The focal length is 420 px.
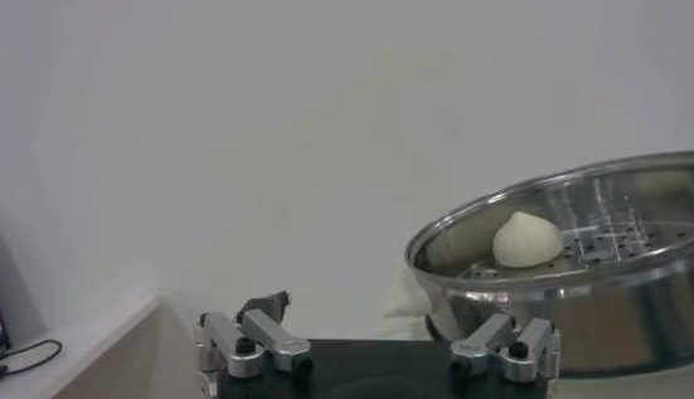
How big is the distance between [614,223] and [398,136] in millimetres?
330

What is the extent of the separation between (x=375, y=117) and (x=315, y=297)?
1.060 feet

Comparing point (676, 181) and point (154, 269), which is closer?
point (676, 181)

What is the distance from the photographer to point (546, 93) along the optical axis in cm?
64.8

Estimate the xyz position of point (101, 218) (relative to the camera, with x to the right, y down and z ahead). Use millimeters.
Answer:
(-415, 32, 704)

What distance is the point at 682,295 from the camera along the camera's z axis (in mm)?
250

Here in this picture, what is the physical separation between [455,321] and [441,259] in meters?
0.138

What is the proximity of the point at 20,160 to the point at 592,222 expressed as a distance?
0.860 metres

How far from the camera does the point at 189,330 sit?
2.415 feet

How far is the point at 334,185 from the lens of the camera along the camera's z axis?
68.9 cm

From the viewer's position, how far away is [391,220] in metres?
0.695

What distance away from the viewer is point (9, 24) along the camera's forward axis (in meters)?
0.660

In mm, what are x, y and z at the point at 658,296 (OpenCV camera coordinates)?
(194, 60, 251)

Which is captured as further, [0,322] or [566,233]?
[0,322]

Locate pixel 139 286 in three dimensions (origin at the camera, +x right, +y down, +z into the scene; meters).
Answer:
(-0.360, 0.151, 0.722)

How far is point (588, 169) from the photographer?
0.479m

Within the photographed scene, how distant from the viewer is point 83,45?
66.4 cm

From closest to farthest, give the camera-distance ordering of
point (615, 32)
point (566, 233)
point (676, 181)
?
point (676, 181)
point (566, 233)
point (615, 32)

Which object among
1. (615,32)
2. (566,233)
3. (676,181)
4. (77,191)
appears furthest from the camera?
(77,191)

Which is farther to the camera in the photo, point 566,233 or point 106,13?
point 106,13

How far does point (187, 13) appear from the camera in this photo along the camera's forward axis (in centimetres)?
65.5

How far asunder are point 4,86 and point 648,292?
88.6 centimetres

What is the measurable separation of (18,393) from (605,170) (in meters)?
0.710
